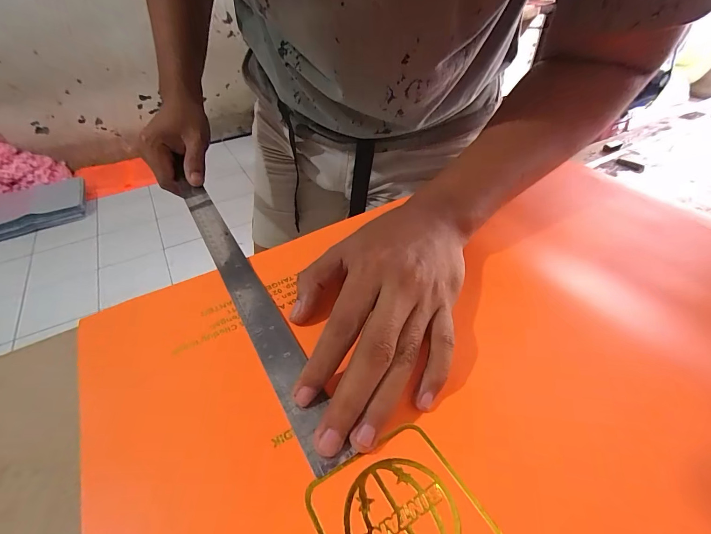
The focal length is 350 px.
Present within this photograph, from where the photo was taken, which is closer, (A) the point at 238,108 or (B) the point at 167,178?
(B) the point at 167,178

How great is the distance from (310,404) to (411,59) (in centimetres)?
26.8

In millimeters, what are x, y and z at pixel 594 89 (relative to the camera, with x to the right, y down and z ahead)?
(200, -150, 306)

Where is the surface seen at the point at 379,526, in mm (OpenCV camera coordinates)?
(10, 115, 157)

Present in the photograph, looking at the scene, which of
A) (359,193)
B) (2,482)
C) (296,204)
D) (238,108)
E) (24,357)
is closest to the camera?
(2,482)

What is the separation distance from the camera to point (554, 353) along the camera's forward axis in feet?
0.83

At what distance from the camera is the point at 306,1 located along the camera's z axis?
0.829 ft

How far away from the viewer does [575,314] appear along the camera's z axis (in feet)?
0.88

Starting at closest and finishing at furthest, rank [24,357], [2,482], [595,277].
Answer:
1. [2,482]
2. [24,357]
3. [595,277]

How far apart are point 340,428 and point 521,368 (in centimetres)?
14.7

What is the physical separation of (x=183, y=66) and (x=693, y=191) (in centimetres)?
59.4

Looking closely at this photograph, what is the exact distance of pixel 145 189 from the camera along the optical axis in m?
2.26

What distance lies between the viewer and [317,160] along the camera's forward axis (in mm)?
521

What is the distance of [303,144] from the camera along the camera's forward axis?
0.51 metres

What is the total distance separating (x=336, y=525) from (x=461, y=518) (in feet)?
0.18

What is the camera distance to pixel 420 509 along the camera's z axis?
162mm

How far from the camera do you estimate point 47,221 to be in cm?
195.9

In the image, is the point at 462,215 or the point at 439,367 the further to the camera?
the point at 462,215

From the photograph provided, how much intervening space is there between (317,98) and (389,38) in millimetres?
148

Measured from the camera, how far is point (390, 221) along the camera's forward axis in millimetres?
257

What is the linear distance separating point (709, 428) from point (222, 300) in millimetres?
300

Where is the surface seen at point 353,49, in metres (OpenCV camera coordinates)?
(-0.003, -0.174, 0.279)

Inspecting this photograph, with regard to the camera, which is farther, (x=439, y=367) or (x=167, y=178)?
(x=167, y=178)
